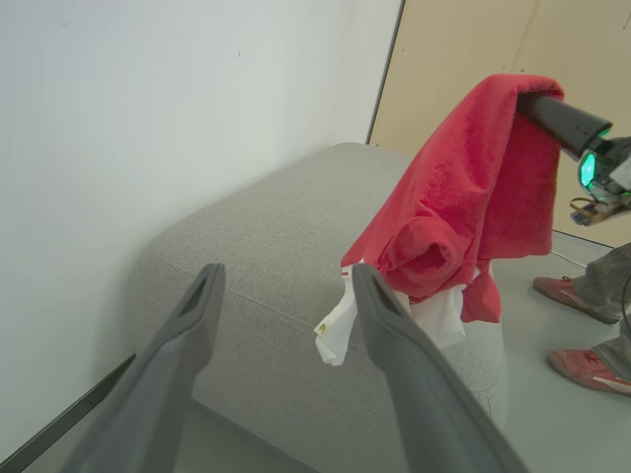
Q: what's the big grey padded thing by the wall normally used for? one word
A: Sitting
Q: Any idea how far the spot at (513, 49) is from the beige panel located at (466, 46)?
A: 195 millimeters
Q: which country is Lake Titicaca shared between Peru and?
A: Peru shares Lake Titicaca with Bolivia.
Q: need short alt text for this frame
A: Red cloth held above grey upholstered seat
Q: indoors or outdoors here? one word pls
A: Indoors
